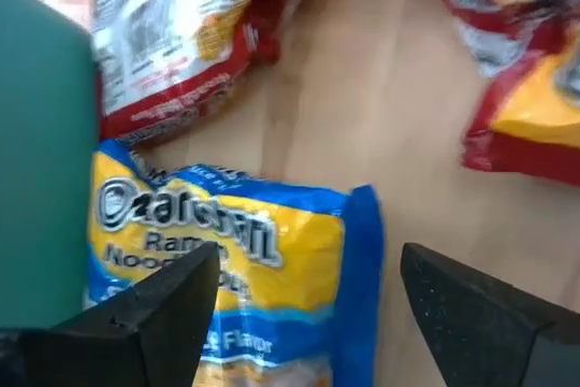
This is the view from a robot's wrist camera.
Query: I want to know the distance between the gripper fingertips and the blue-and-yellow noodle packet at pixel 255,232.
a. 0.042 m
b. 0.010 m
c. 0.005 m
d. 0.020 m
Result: d. 0.020 m
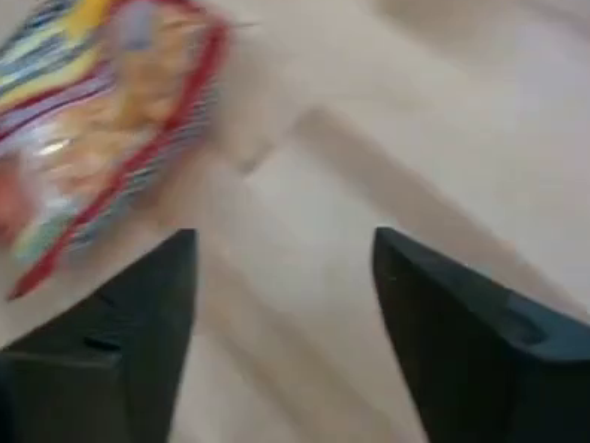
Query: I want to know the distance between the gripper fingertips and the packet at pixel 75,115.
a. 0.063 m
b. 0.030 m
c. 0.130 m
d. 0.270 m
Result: c. 0.130 m
